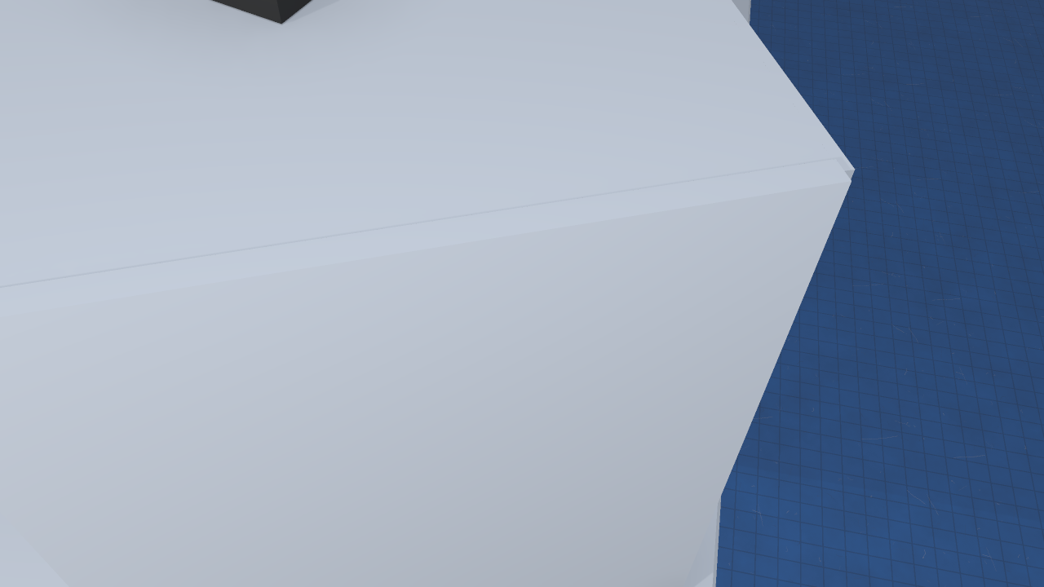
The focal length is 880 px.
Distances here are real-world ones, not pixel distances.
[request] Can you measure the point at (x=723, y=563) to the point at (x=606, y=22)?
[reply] Around 1011 millimeters
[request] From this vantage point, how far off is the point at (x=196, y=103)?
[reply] Around 245 millimeters
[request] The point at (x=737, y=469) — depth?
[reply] Around 1247 millimeters
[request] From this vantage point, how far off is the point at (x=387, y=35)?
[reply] Around 269 millimeters
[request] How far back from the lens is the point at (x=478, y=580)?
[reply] Around 367 millimeters
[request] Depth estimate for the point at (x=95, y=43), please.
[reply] Around 262 millimeters
